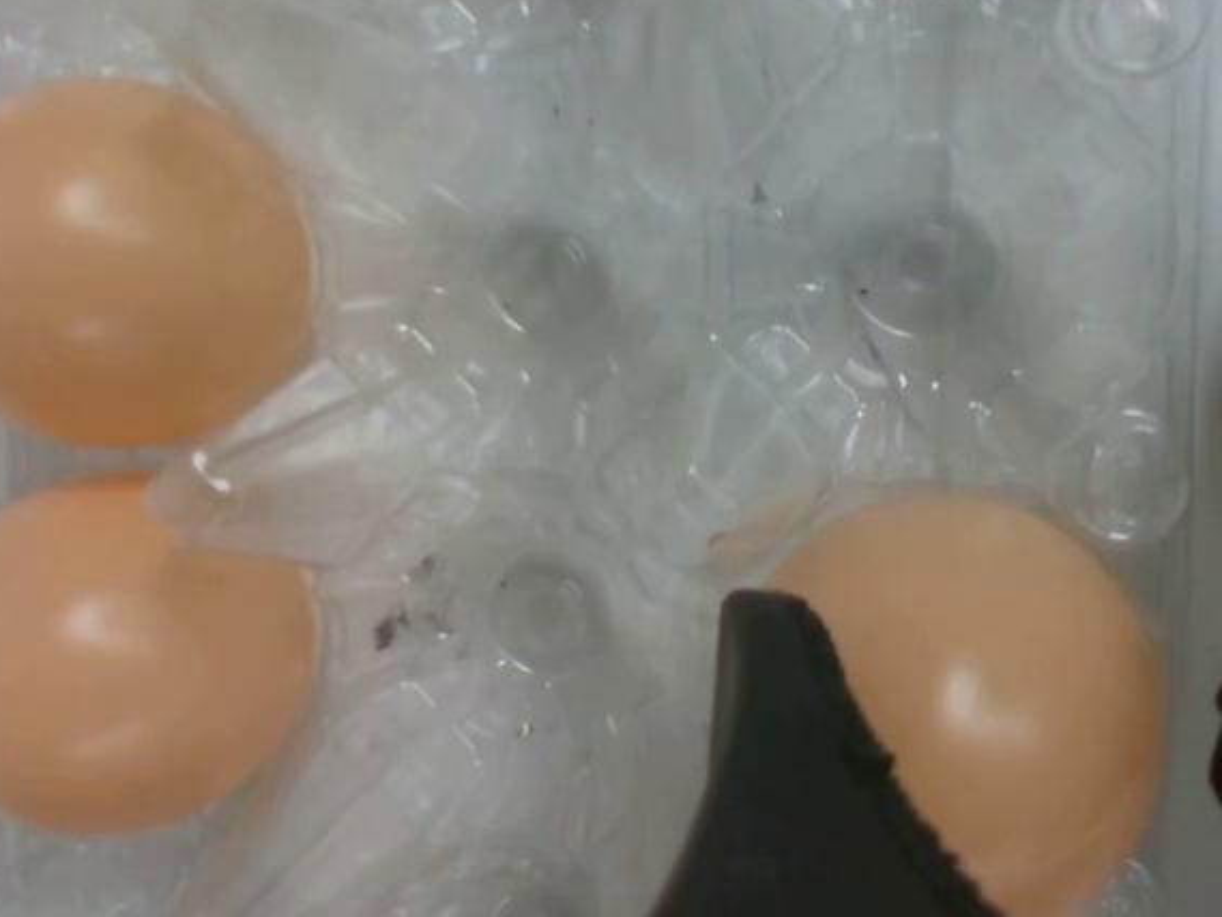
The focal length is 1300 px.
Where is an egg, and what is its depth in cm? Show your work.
Pixel: (108, 250)
Endpoints: (107, 78), (107, 445)
Size in the image = 445 - 78 = 367 px
True size ≈ 4.3 cm
Depth = focal length × true size / size in the image = 1300 × 4.3 / 367 = 15.2 cm
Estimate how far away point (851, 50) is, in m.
0.16
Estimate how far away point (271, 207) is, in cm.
15.4
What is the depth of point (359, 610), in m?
0.17
